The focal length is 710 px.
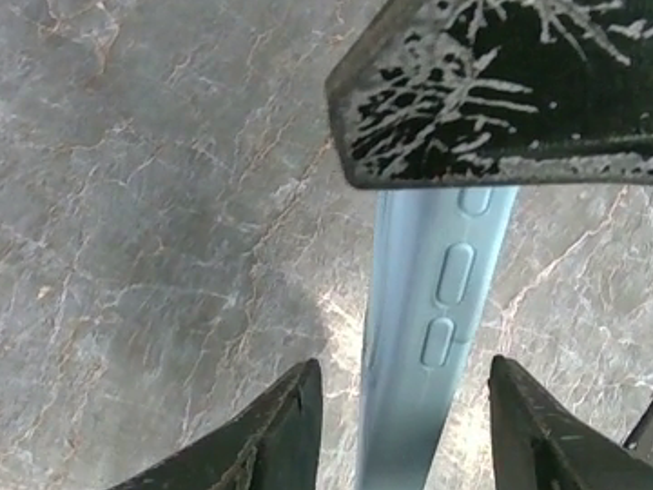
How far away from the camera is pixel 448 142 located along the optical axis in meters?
0.073

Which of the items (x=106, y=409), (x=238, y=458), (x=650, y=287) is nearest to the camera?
(x=238, y=458)

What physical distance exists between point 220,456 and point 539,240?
0.205m

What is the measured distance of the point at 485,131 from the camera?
0.233 ft

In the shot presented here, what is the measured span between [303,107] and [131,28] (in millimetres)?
61

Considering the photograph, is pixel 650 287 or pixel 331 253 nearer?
pixel 331 253

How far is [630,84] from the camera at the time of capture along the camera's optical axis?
0.065 metres

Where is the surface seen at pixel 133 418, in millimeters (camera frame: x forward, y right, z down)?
(230, -60, 55)

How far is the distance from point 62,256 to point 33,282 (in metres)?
0.011

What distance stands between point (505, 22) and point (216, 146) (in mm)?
192

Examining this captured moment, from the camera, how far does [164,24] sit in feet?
0.819

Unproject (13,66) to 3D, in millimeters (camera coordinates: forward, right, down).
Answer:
(237, -96, -55)

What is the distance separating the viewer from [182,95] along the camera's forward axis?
0.812 feet

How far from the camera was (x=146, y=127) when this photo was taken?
0.798 feet

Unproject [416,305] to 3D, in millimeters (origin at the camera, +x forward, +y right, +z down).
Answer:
(98, 13, 8)

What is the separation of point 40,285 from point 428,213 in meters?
0.173

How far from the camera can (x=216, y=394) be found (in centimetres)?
23.6

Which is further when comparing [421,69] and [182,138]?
[182,138]

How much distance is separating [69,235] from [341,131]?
17.8 centimetres

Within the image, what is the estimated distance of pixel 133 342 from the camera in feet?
0.764

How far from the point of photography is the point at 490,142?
0.235 feet

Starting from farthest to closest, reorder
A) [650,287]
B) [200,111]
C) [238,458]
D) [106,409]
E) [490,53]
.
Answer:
[650,287], [200,111], [106,409], [238,458], [490,53]
